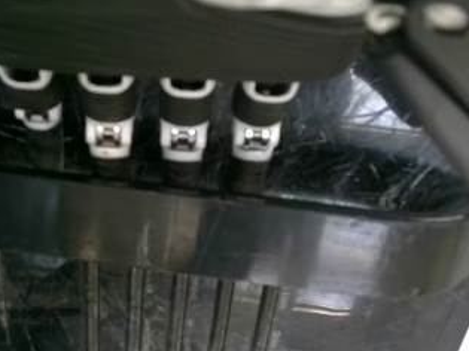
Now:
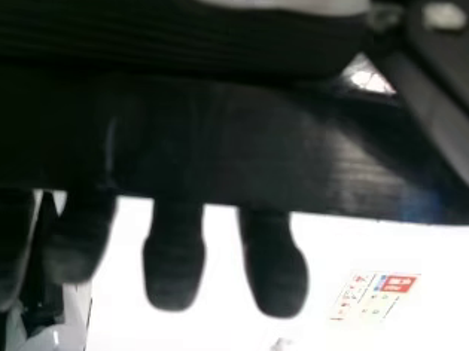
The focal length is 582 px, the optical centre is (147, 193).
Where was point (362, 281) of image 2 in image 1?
out of view
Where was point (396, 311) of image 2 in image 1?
out of view
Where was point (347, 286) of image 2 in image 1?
out of view
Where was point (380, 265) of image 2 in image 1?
out of view
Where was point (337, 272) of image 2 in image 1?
out of view
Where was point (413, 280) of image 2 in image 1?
out of view
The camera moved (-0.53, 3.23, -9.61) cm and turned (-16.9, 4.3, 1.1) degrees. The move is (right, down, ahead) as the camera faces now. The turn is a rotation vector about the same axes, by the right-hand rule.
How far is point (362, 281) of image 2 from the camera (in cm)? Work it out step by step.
In image 1: out of view, so can't triangulate
Depth ~ 87.0 cm
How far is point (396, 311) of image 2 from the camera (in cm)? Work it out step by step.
In image 1: out of view, so can't triangulate
Depth ~ 91.6 cm
